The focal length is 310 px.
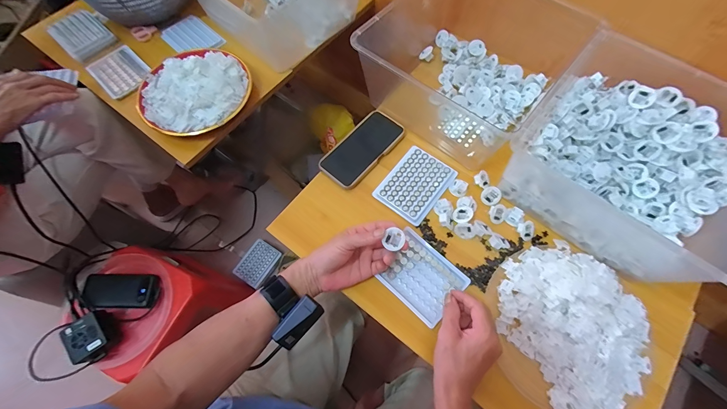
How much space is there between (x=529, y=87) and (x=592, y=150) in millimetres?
164

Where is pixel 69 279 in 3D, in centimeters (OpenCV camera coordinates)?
(-58.4, 14.8, 61.2)

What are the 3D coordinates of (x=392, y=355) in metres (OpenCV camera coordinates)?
(0.081, 0.422, 0.866)

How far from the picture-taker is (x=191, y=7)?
0.673 m

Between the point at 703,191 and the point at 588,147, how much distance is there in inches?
5.91

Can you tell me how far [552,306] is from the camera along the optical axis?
434mm

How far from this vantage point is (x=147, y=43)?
0.629 metres

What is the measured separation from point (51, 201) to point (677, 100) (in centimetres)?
104.1

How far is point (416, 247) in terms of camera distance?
48.9 centimetres

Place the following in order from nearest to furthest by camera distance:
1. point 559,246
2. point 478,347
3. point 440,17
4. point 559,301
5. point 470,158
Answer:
point 478,347
point 559,301
point 559,246
point 470,158
point 440,17

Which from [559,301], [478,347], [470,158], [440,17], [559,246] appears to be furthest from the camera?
[440,17]

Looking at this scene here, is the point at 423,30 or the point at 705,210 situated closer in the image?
the point at 705,210

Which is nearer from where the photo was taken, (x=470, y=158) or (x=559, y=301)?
(x=559, y=301)

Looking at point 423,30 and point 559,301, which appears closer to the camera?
point 559,301

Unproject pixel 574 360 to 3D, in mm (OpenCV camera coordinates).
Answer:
(283, 208, 413)

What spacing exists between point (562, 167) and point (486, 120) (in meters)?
0.150

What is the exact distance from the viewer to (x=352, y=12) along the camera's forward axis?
2.223ft

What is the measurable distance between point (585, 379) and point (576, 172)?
0.303 metres

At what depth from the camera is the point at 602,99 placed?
48.9cm

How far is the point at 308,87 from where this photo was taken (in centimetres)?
121.9

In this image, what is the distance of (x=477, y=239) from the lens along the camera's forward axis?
494 millimetres

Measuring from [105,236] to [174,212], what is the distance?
0.236 m

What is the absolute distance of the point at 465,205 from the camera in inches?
19.98
